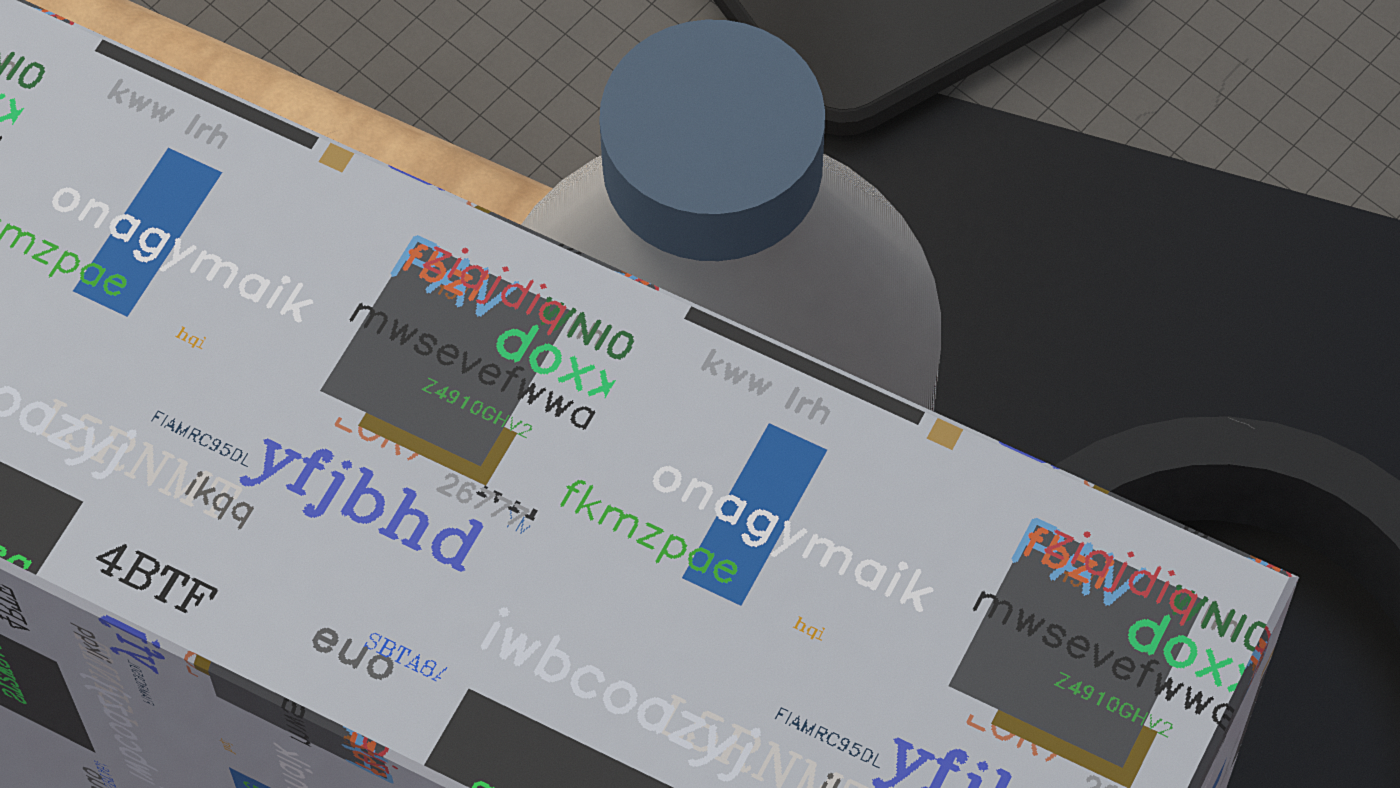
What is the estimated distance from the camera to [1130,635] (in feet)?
1.190

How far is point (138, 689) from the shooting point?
14.98 inches

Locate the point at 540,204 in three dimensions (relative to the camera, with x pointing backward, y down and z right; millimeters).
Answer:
(-551, -28, -24)

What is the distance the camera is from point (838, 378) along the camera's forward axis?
0.376 meters

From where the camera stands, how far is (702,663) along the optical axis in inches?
14.25

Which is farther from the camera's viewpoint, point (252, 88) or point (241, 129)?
point (252, 88)

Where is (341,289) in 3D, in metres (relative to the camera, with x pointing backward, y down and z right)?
(-0.381, -0.011, -0.037)

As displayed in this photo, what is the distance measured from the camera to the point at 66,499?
0.370 m

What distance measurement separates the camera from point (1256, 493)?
670 mm

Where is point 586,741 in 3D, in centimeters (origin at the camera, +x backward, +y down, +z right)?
(-35.8, 3.4, -1.1)

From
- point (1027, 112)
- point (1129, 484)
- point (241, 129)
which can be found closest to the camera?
point (241, 129)

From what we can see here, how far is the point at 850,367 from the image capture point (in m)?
0.524

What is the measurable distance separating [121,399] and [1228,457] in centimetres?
32.6

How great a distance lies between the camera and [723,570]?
0.366 metres

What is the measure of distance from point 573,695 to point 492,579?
0.58 inches

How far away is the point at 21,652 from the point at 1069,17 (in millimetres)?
381

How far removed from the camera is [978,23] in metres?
0.722

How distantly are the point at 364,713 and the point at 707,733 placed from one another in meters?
0.033

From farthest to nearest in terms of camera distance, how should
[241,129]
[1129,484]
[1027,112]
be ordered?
[1027,112] > [1129,484] > [241,129]

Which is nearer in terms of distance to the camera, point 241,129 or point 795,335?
point 241,129

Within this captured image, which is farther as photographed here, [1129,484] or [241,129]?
[1129,484]

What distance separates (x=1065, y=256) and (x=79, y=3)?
194 millimetres

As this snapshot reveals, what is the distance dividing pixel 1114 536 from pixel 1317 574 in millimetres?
319
